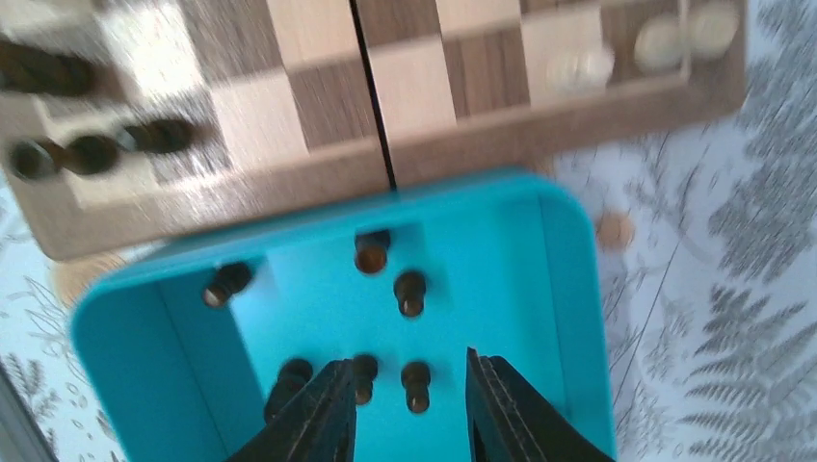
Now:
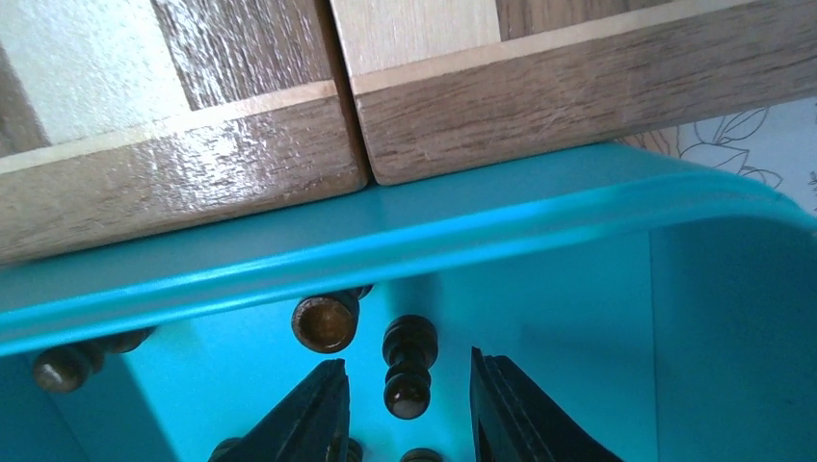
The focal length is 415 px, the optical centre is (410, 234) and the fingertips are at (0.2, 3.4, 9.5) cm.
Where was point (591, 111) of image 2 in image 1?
[498, 152]
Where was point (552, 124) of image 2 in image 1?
[480, 158]
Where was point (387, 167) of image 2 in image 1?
[402, 178]
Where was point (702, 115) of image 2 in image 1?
[551, 155]
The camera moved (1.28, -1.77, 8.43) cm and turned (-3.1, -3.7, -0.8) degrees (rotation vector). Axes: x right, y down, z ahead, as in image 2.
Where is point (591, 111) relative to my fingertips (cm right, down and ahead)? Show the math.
Match in image 1: (498, 152)
Lens distortion: small
Without the rotation = (498, 152) rotated by (3.1, 3.7, 0.8) degrees = (529, 128)
Disparity in x = 529 − 591 = -62 px
Pixels from centre = 529 − 410 = 119 px
Depth = (focal length × move right − pixels from centre × move ahead) / disparity = (415 × 1.28 − 119 × 8.43) / (-62) = (531.2 − 1003.17) / (-62) = -471.97 / (-62) = 7.6 cm
Right of the camera = (x − centre x) × depth / focal length = (591 − 410) × 7.6 / 415 = 3.3 cm
Down from the camera = (y − centre y) × depth / focal length = (111 − 234) × 7.6 / 415 = -2.3 cm
Offset = (right, down, depth) − fingertips = (3.3, -2.3, 7.6) − (0.2, 3.4, 9.5) = (3.1, -5.7, -1.9) cm
Between the fingers? no
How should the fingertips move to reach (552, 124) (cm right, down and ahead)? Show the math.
Match in image 1: (480, 158)
Lens distortion: small
Without the rotation = (480, 158) rotated by (3.1, 3.7, 0.8) degrees = (510, 135)
Disparity in x = 510 − 552 = -42 px
Pixels from centre = 510 − 410 = 100 px
Depth = (focal length × move right − pixels from centre × move ahead) / disparity = (415 × 1.28 − 100 × 8.43) / (-42) = (531.2 − 843) / (-42) = -311.8 / (-42) = 7.4 cm
Right of the camera = (x − centre x) × depth / focal length = (552 − 410) × 7.4 / 415 = 2.5 cm
Down from the camera = (y − centre y) × depth / focal length = (124 − 234) × 7.4 / 415 = -2.0 cm
Offset = (right, down, depth) − fingertips = (2.5, -2.0, 7.4) − (0.2, 3.4, 9.5) = (2.3, -5.4, -2.1) cm
Between the fingers? no
